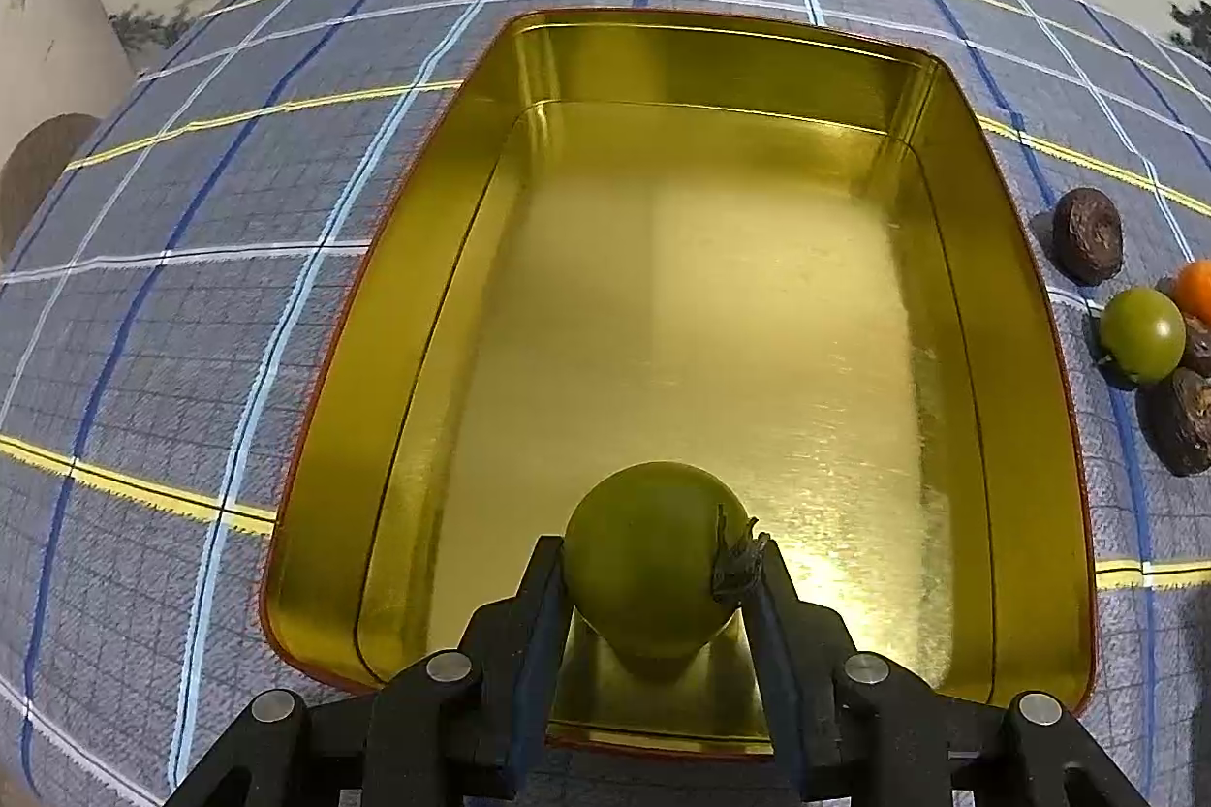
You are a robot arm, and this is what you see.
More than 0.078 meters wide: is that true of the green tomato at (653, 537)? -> nope
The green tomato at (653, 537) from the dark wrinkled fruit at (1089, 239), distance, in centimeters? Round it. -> 21
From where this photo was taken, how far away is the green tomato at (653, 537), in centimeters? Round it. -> 10
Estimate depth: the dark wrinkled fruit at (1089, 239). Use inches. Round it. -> 7
